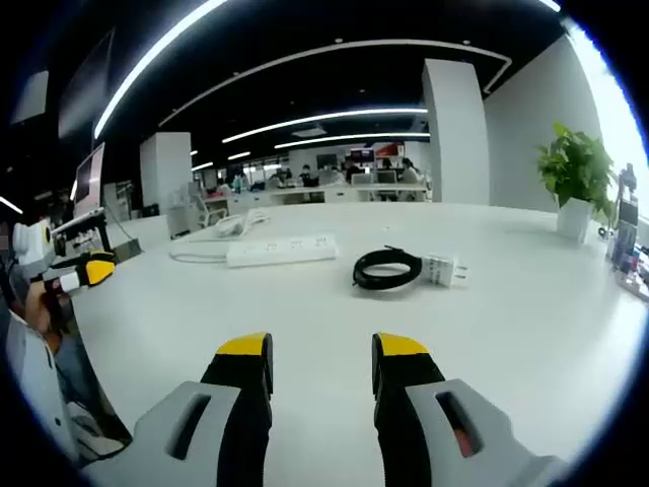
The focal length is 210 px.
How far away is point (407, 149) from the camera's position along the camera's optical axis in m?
4.788

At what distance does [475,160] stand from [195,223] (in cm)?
435.7

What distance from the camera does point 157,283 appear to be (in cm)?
30.7

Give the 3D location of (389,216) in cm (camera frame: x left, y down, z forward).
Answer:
(-22.5, -9.0, 68.9)

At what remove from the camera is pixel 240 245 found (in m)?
0.404

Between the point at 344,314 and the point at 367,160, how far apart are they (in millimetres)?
5340

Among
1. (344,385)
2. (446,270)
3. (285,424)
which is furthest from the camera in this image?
(446,270)

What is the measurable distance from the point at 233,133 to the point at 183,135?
54.42 inches

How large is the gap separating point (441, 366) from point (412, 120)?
208.94 inches

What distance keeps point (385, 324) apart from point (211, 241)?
536mm

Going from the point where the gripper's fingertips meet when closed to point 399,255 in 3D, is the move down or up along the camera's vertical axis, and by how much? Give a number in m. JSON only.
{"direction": "up", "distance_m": 0.038}

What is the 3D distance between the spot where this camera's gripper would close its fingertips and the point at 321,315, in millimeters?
98

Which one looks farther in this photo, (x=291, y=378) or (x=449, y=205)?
(x=449, y=205)

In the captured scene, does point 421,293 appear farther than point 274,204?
No

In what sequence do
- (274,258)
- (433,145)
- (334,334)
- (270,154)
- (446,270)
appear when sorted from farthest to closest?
(270,154) > (433,145) > (274,258) > (446,270) > (334,334)

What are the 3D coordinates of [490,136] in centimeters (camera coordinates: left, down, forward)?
(-277.1, -177.1, 238.9)

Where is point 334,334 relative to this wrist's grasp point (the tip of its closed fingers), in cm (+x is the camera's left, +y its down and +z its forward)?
(0.1, 3.0, 6.1)

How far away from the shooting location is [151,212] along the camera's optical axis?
3447 mm

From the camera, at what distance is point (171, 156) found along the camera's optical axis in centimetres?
356.1

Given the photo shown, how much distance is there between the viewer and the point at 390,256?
0.314 meters

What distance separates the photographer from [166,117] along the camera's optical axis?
2988 mm

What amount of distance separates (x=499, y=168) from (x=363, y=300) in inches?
145.35

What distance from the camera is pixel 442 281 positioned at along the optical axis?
24.3 cm

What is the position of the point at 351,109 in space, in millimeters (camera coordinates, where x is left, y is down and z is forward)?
(-616, -2887, 3922)

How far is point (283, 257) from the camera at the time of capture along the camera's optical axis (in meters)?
0.371

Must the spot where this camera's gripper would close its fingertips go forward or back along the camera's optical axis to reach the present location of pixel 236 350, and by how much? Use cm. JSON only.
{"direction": "back", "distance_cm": 4.6}

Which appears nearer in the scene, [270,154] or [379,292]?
[379,292]
